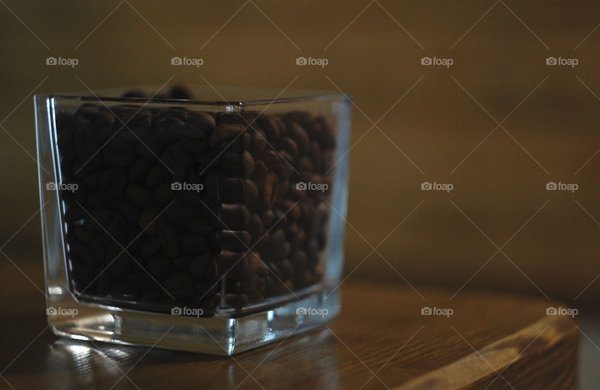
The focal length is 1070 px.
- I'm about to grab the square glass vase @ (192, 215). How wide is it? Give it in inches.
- About 3.4 in.
